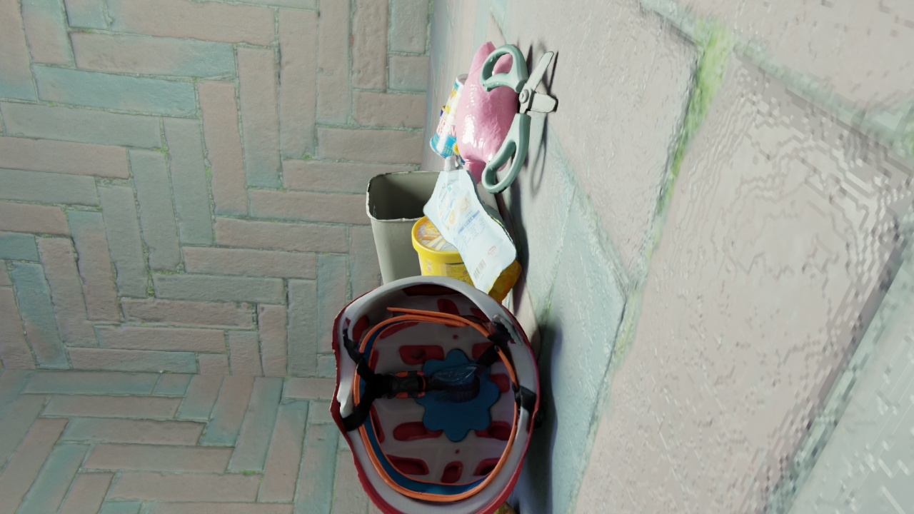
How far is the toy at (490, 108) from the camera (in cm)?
84.3
